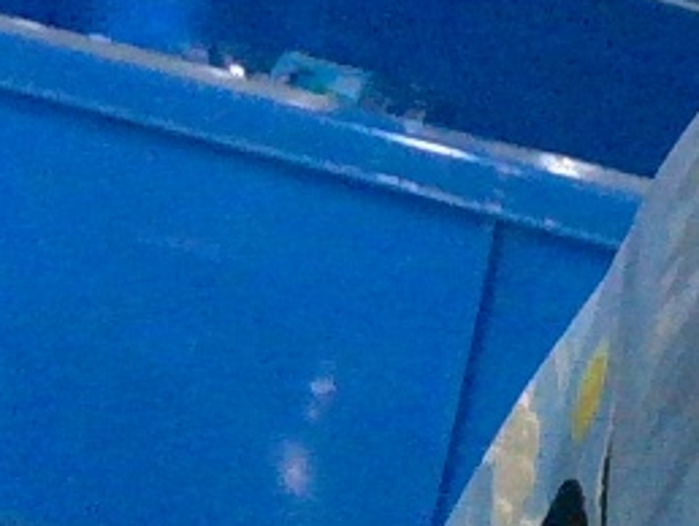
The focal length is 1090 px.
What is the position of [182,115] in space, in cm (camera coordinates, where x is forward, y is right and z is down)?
(26.9, -3.9, -3.5)

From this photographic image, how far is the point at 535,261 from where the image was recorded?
265 millimetres

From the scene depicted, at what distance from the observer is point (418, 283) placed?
277mm

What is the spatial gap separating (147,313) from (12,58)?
75 millimetres

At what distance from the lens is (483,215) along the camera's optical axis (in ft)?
0.861

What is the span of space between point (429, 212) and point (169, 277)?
0.076 m

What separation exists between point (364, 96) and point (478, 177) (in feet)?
1.141

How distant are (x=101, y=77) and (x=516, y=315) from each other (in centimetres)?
11.7

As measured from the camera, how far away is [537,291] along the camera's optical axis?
26.8cm

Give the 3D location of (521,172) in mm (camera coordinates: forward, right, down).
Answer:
(250, 40, -21)

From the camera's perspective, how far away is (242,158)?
27.7 centimetres

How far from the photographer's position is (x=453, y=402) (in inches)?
11.28

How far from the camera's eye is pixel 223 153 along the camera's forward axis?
0.914 ft

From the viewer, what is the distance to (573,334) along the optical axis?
0.139 metres

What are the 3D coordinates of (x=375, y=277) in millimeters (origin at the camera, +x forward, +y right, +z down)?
(280, 7, 4)

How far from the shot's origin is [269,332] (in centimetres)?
29.7
